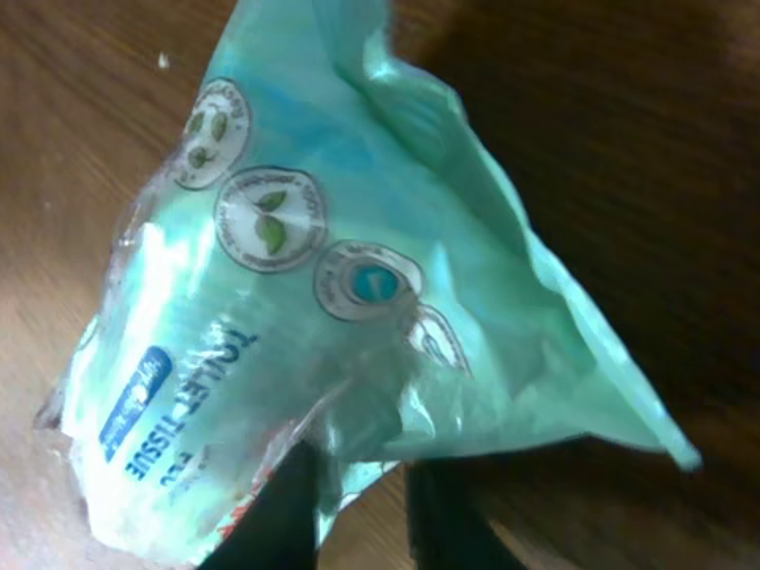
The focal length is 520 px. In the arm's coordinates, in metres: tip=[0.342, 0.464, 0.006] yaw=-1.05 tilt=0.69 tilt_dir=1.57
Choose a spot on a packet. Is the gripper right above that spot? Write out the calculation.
Packet: pixel (347, 309)
Going straight down, the gripper lands at: (393, 448)
Gap right in the picture ~ 0.006 m (as if seen from straight overhead; perspective puts the point's pixel left of the landing spot)
Gap up in the picture ~ 0.032 m
Picture right, in the arm's axes = (cos(yaw), sin(yaw)) = (cos(-1.05), sin(-1.05)) = (0.498, -0.867)
Picture up, in the arm's axes = (-sin(yaw), cos(yaw)) = (0.867, 0.498)
Move = gap right * picture right + gap up * picture up = 0.006 * (0.498, -0.867) + 0.032 * (0.867, 0.498) = (0.031, 0.011) m
New position = tip + move = (0.342, 0.464) + (0.031, 0.011) = (0.373, 0.475) m
Distance to move = sqrt(0.031**2 + 0.011**2) = 0.033 m
Lined up (within 0.02 m)? 0.033 >= 0.02, so no
